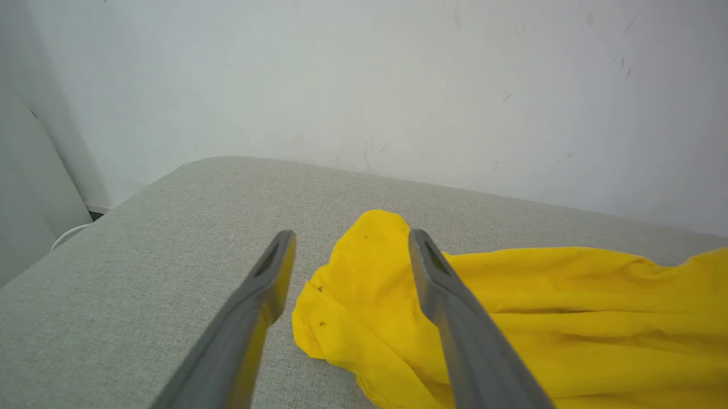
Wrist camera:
The point at (157, 85) is more remote from the camera than the point at (387, 331) by 386 millimetres.
The point at (149, 112) is more remote from the camera than the point at (507, 96) by 132 millimetres.
The point at (361, 151) is more remote from the camera than the point at (465, 105) by 86 millimetres.
Straight-line distance, the point at (149, 112) to the point at (157, 85): 75 millimetres.
The z-distance from the camera to the point at (110, 54) is 559 millimetres.
